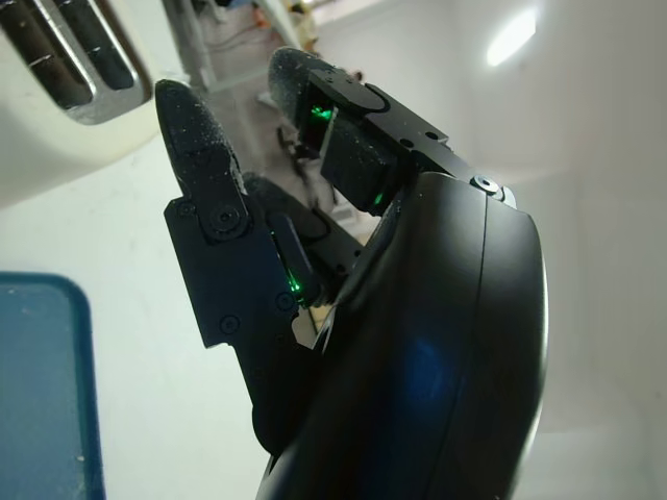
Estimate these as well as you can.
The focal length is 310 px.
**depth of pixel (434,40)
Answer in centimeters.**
320.4 centimeters.

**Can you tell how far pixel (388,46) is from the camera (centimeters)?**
329.9 centimeters.

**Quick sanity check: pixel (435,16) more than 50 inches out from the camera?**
Yes.

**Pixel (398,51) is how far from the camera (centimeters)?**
328.4 centimeters.

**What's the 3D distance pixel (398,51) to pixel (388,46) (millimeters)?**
125 millimeters.

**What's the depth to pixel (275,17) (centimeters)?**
147.2 centimeters.

